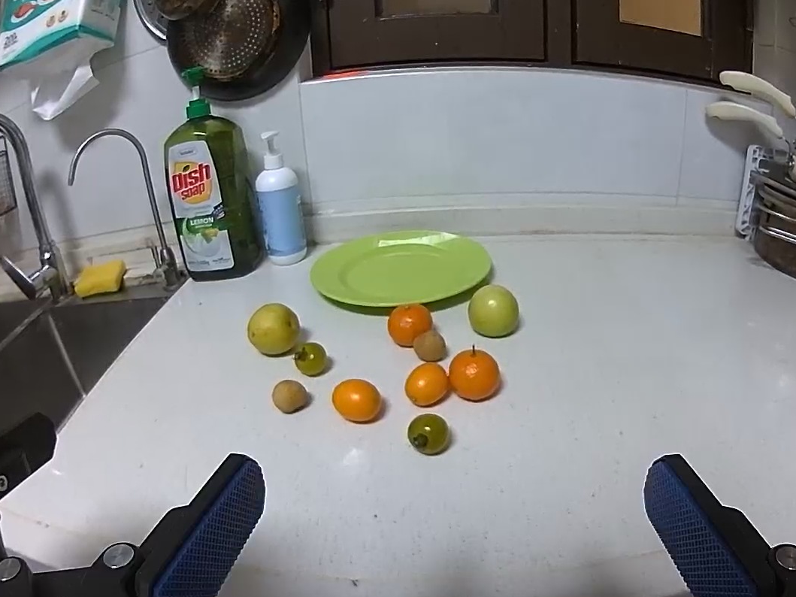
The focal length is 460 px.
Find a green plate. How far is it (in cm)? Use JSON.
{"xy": [401, 268], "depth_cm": 58.5}
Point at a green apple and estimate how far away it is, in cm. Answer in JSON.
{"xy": [491, 311], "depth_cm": 43.0}
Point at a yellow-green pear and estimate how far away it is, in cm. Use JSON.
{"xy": [273, 328], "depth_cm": 40.4}
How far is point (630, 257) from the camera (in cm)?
61.6
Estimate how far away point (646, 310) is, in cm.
48.8
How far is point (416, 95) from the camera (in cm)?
60.0
